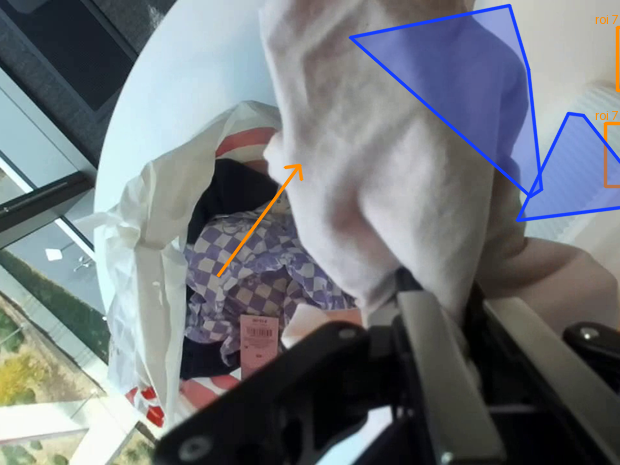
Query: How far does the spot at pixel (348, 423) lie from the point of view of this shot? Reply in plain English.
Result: The z-distance from the camera to the spot at pixel (348, 423) is 118 millimetres.
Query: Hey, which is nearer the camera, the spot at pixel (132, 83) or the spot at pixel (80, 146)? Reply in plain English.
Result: Of the spot at pixel (132, 83) and the spot at pixel (80, 146), nearest the camera position is the spot at pixel (132, 83).
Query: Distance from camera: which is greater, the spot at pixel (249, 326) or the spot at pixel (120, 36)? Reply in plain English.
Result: From the camera's viewpoint, the farther of the spot at pixel (249, 326) and the spot at pixel (120, 36) is the spot at pixel (120, 36).
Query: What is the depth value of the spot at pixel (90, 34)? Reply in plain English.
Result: From the look of it, the spot at pixel (90, 34) is 1343 millimetres from the camera.
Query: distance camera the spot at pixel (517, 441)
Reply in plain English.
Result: The camera is separated from the spot at pixel (517, 441) by 82 millimetres.
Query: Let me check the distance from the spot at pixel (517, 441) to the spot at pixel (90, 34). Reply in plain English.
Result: Taking depth into account, the spot at pixel (517, 441) and the spot at pixel (90, 34) are 1521 millimetres apart.
